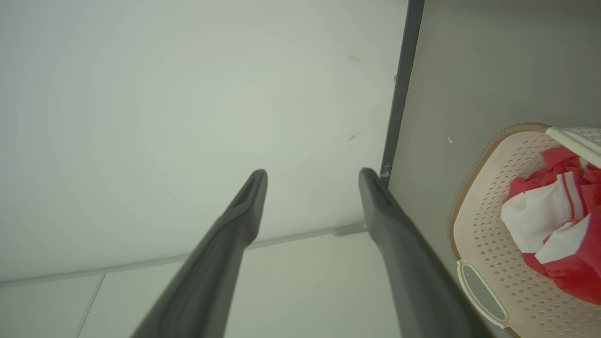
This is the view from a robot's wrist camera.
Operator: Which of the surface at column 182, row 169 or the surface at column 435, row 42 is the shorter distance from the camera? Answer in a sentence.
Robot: The nearer one is the surface at column 435, row 42.
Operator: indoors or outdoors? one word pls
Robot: Indoors
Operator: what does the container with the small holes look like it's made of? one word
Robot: Plastic
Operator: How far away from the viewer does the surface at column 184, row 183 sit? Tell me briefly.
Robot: 81.9 centimetres from the camera.
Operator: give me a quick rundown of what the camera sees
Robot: Two dark gripper fingers reach up from the bottom of the view, with nothing between them. Large plain white panels fill most of the left and middle, with a grey surface at the upper right. At the right edge is a pale perforated basket holding bunched-up red and white fabric.
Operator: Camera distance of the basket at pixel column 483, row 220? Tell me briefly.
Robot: 43.2 centimetres from the camera.
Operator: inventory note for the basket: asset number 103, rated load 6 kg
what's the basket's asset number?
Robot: Asset number 103
